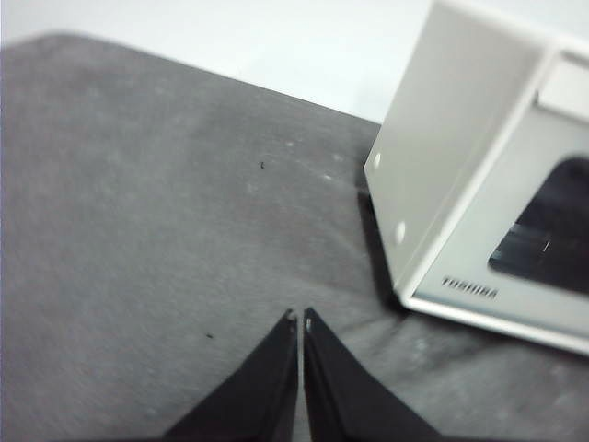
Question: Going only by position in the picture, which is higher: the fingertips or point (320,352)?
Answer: the fingertips

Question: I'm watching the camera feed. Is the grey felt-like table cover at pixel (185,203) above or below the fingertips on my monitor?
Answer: above

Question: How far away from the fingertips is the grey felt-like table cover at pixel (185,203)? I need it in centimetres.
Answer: around 24.6 cm

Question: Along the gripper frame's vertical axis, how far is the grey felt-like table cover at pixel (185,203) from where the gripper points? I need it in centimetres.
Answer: 3.8 cm down

